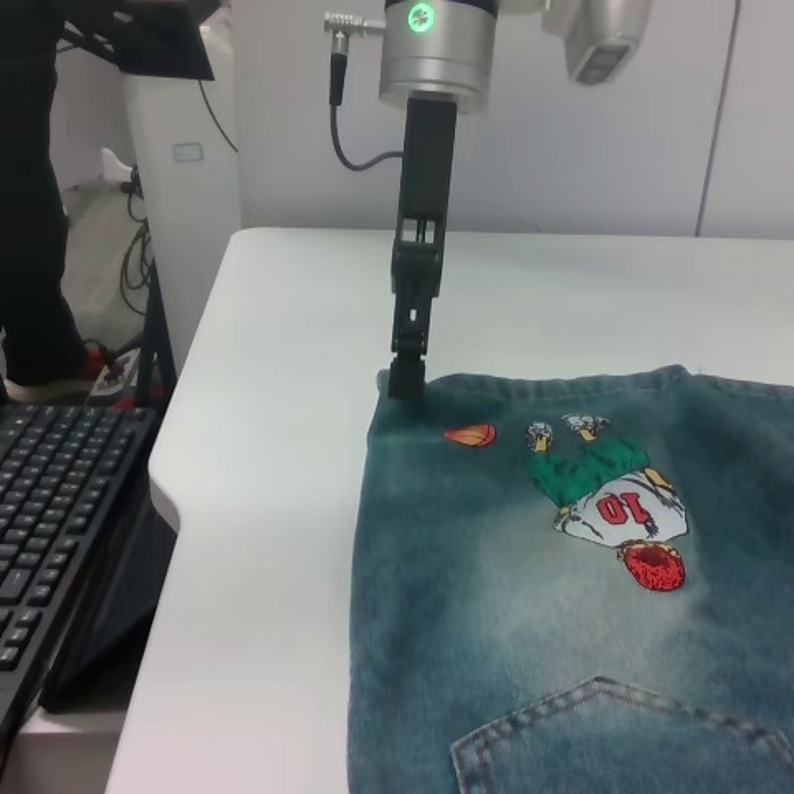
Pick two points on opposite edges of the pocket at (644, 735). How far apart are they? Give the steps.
True span ≈ 11.8 cm
Edges: (468, 735), (781, 735)
Span in pixels = 781 - 468 = 313 px
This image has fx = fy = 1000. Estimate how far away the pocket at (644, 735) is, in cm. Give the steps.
Depth = focal length * true span / span in pixels = 1000 * 11.8 / 313 = 37.7 cm
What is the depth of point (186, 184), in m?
1.580
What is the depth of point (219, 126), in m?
1.529
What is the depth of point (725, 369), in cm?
62.7
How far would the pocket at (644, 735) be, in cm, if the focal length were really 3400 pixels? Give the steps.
Depth = focal length * true span / span in pixels = 3400 * 11.8 / 313 = 128.2 cm
